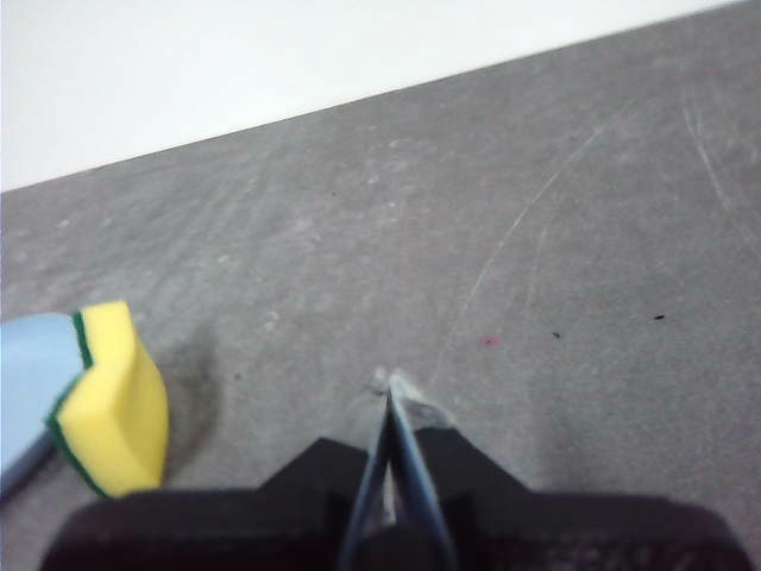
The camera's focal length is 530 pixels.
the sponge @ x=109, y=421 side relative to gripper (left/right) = left
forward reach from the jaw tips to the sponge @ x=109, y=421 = 10.0 centimetres
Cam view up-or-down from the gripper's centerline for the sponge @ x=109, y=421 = down
